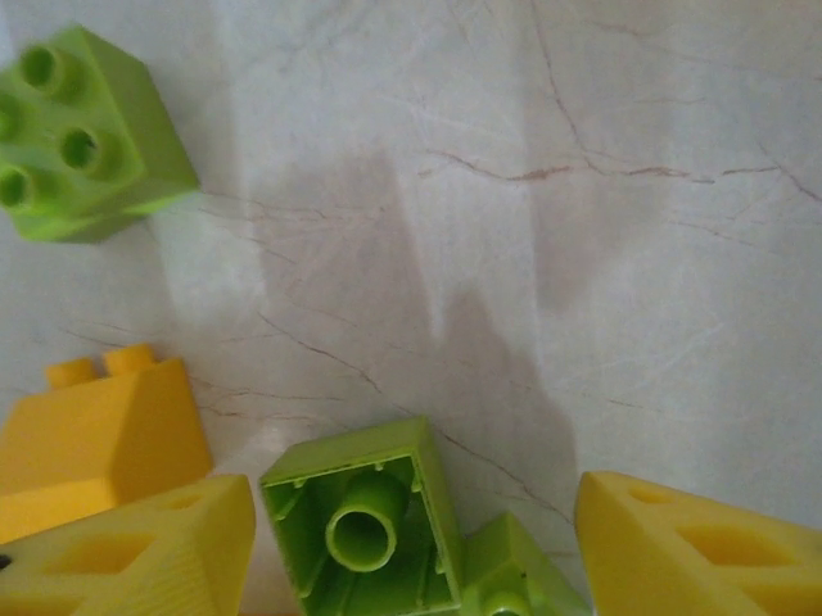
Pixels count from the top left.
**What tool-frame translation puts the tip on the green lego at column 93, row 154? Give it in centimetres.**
6.2 centimetres to the left / 5.7 centimetres up / 3.2 centimetres forward

